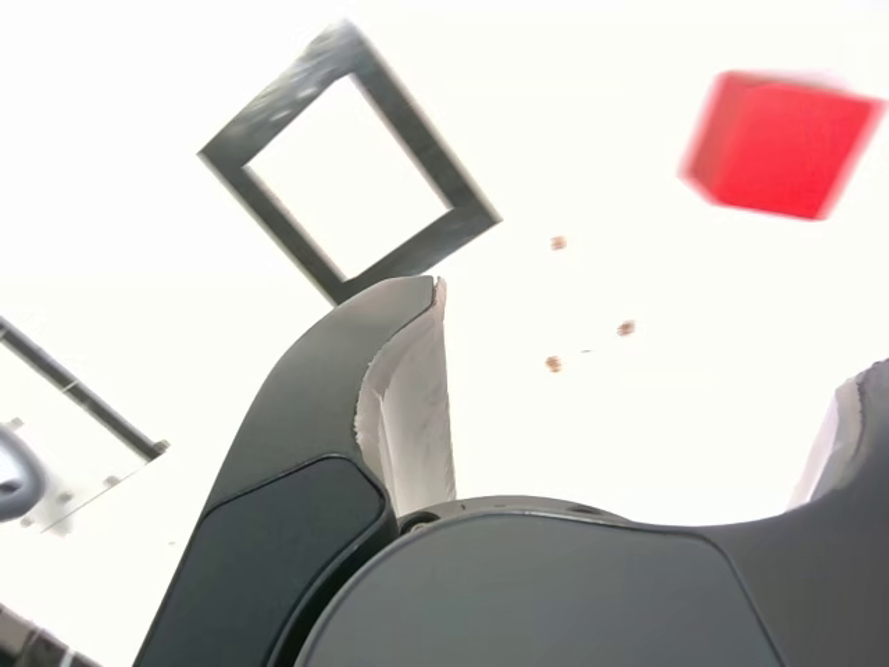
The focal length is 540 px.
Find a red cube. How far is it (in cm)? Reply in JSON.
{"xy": [775, 149], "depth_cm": 17.6}
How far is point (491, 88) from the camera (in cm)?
21.6
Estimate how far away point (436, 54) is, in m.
0.213
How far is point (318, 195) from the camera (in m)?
0.248
